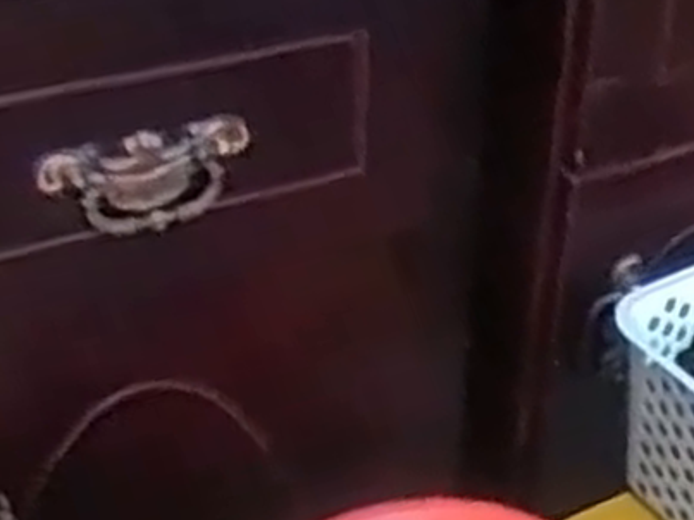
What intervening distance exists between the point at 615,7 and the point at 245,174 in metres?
0.19

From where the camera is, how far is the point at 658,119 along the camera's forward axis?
2.323ft

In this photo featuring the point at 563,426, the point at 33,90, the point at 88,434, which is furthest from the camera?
the point at 563,426

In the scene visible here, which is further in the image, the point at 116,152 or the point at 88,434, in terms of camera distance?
the point at 88,434

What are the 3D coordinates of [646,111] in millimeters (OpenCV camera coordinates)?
(153, -77, 701)

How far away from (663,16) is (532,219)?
0.399ft

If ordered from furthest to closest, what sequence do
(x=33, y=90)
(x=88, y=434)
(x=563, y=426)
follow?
(x=563, y=426), (x=88, y=434), (x=33, y=90)

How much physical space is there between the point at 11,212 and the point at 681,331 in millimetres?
341

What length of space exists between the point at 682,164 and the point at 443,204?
0.447ft

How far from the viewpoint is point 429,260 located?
0.74 m

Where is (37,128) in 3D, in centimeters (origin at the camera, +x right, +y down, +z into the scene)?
(-12.0, -5.1, 57.9)

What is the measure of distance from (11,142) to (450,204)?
0.760ft

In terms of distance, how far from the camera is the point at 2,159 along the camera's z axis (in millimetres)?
581

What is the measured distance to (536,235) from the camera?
0.72 m

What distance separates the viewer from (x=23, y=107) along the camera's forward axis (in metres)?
0.57

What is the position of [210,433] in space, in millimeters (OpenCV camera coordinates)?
(-66, 85, 696)

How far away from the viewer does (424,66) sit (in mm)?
656

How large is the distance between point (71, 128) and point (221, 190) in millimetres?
75

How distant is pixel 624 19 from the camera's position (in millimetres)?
668

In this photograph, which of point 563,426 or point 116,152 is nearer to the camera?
point 116,152

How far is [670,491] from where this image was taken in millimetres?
694

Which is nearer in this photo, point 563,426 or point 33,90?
point 33,90

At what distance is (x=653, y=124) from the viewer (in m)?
0.71
